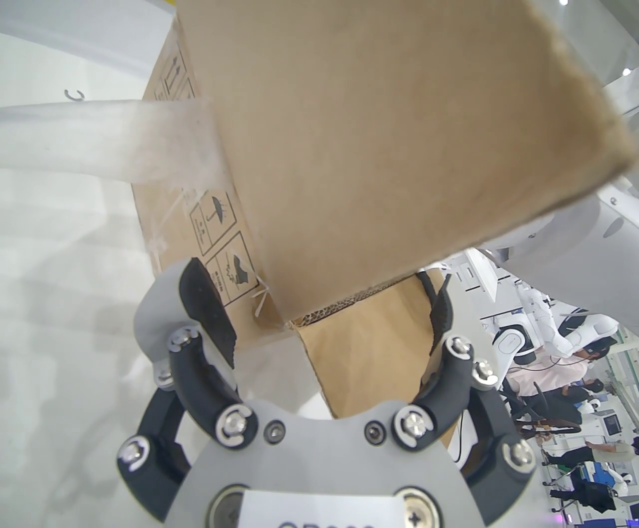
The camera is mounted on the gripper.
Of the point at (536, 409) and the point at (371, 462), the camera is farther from the point at (536, 409).
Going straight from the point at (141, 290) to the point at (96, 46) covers 32 cm.
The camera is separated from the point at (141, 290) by 21 cm.
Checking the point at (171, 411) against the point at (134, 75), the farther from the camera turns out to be the point at (134, 75).
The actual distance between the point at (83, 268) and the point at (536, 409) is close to 302 cm.
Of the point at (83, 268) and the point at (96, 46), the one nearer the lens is the point at (83, 268).
